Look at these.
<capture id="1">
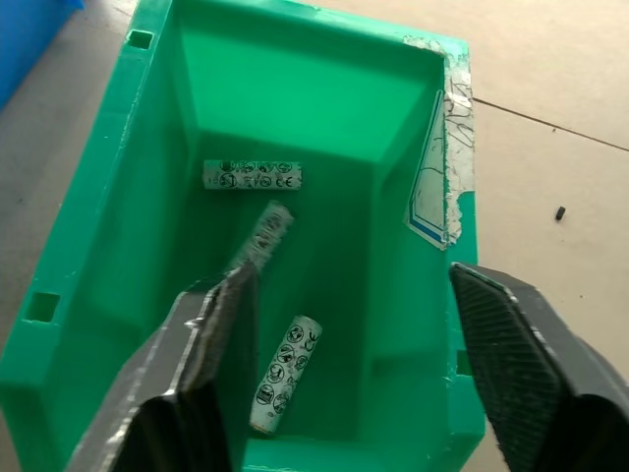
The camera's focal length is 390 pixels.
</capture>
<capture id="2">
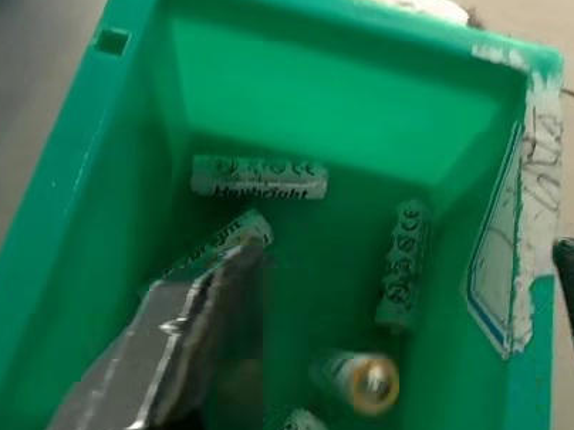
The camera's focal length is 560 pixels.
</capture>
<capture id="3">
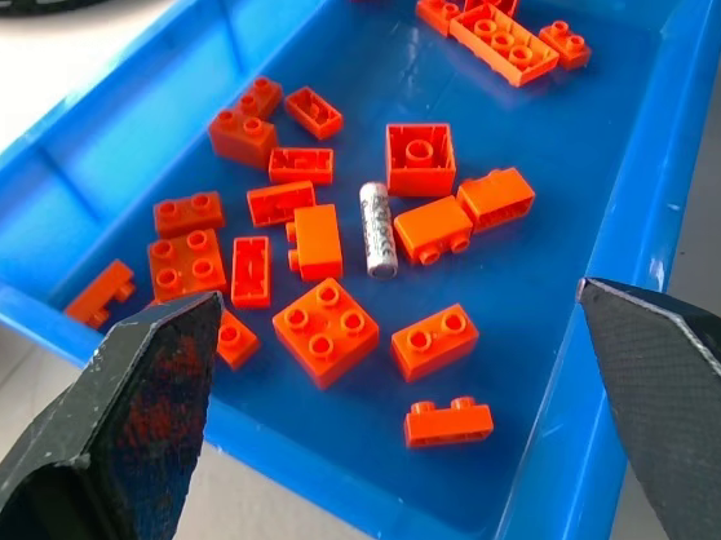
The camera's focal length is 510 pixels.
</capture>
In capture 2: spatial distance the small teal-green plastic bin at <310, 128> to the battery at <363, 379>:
0.087 m.
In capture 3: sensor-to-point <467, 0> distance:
0.302 m.
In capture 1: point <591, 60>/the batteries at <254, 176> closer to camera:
The batteries at <254, 176>.
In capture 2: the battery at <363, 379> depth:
0.135 m.
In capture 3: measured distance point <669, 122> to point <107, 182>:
0.238 m.
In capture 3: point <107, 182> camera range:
0.227 m.
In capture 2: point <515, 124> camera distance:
0.141 m.
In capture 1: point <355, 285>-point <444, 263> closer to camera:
Point <444, 263>.
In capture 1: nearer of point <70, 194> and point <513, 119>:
Point <70, 194>.
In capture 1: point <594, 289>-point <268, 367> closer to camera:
Point <268, 367>.
